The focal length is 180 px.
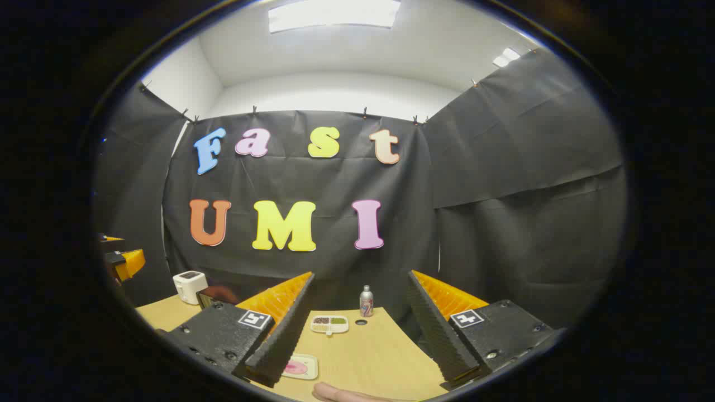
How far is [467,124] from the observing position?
0.948 metres

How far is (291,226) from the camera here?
1.007 m

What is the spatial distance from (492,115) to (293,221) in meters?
1.421

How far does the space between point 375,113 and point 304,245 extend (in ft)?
4.120

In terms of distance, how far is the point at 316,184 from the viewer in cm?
109.3

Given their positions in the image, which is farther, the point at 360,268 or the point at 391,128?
the point at 391,128

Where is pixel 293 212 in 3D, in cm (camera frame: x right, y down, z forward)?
(-38.6, 4.8, 101.9)

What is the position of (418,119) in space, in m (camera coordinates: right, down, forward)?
(0.571, -0.928, 1.487)

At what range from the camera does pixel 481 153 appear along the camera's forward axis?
0.868 meters

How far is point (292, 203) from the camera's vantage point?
1.026 metres

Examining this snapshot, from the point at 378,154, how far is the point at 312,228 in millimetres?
723

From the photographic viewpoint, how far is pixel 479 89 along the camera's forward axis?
29.70 inches

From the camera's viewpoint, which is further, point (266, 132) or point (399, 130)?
point (399, 130)

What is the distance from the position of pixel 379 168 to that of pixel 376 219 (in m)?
0.397

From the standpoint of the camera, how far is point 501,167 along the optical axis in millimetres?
738

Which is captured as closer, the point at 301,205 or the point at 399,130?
the point at 301,205

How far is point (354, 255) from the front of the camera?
1.059m

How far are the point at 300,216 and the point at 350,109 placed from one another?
0.997 meters

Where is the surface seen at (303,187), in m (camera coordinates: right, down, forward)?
(-0.340, -0.123, 1.058)

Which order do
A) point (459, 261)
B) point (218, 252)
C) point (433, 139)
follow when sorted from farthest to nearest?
point (433, 139) → point (459, 261) → point (218, 252)

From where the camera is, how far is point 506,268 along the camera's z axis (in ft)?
2.156

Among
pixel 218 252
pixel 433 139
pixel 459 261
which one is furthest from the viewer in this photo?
pixel 433 139

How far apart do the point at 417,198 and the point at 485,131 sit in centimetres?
71.6
